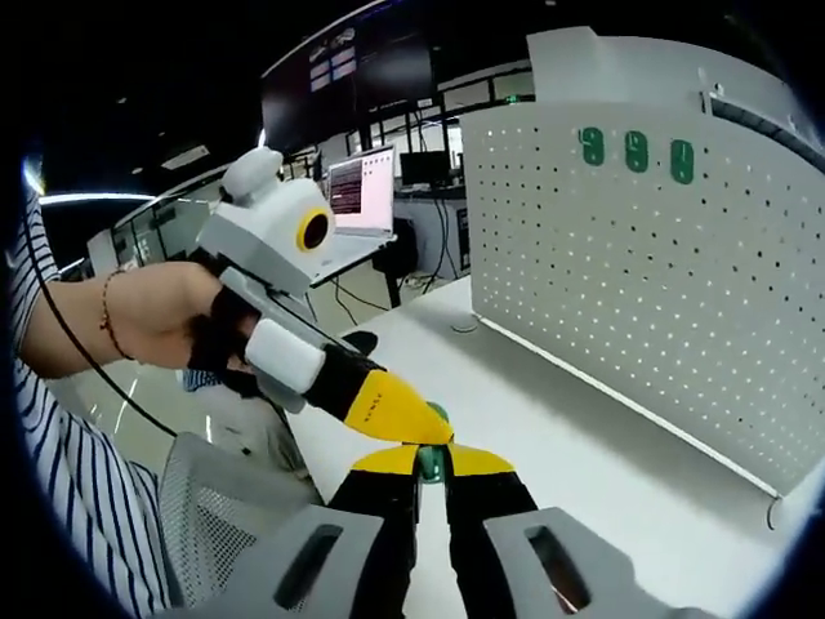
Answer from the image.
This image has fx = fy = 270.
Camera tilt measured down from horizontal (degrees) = 30
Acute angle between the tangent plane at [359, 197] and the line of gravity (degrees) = 13
